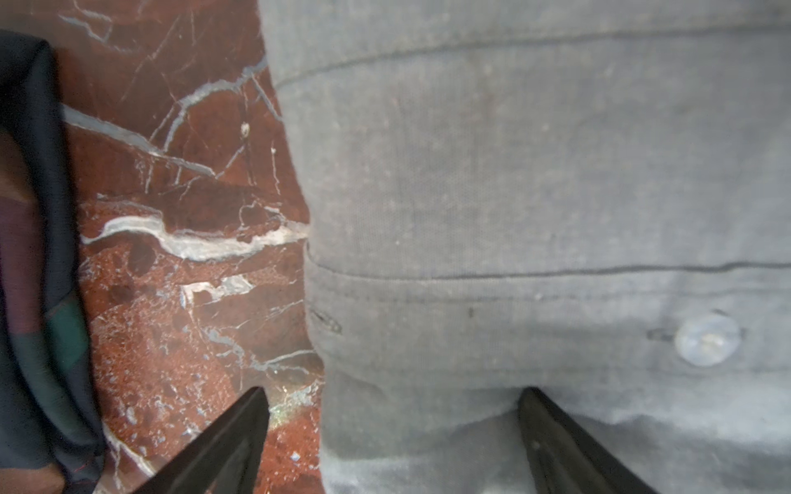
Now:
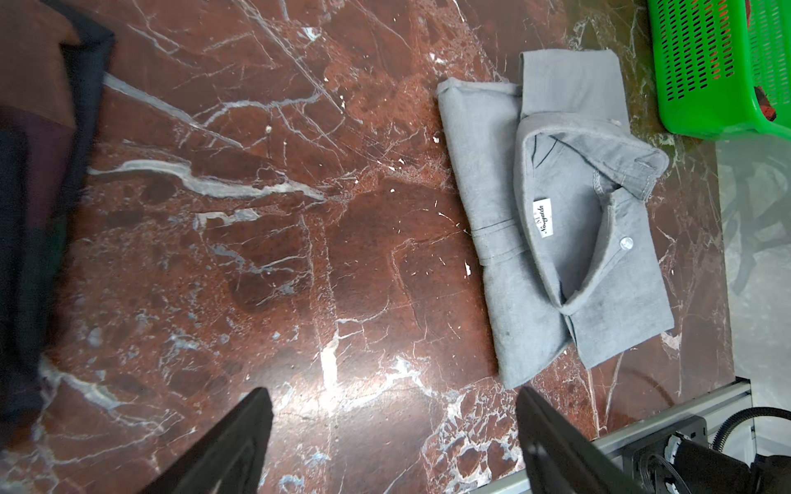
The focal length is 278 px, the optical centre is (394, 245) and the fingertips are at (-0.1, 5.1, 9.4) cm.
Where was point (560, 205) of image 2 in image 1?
out of view
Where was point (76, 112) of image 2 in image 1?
[32, 175]
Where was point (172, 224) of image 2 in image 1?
[161, 300]
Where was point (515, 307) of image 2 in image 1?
out of view
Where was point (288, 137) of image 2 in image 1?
[277, 137]
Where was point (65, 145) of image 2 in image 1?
[24, 227]
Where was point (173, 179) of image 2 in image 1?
[150, 240]
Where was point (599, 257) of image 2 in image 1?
out of view
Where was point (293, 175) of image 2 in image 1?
[293, 211]
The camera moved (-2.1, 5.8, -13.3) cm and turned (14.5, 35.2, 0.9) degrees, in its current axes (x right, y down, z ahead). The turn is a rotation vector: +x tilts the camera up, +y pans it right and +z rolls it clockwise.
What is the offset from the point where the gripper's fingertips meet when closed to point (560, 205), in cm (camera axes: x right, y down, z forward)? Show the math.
In image 1: out of view, so can't triangulate
Depth ~ 27.0 cm
Right of the camera ~ 16.2 cm
Down from the camera ~ -3.7 cm
From the fingertips = (right, down, depth) - fingertips = (16.2, -3.7, 27.0) - (-0.1, 5.1, 9.4) = (16.3, -8.8, 17.6) cm
Between the fingers? no
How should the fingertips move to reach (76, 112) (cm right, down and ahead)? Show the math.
In image 1: (32, 175)
Lens distortion: small
Without the rotation = (32, 175) rotated by (-14.5, -35.2, -0.9) degrees = (-4193, 15)
Shift in x = -4193 - 76 = -4269 px
Pixels from centre = -4193 - 394 = -4587 px
Depth = (focal length * move right - pixels from centre * move ahead) / shift = (278 * (-2.1) - (-4587) * (-13.3)) / (-4269) = (-583.8 - 61007.1) / (-4269) = -61590.9 / (-4269) = 14.4 cm
Right of the camera ~ -16.5 cm
Down from the camera ~ -6.5 cm
From the fingertips = (right, down, depth) - fingertips = (-16.5, -6.5, 14.4) - (-0.1, 5.1, 9.4) = (-16.4, -11.6, 5.0) cm
Between the fingers? no
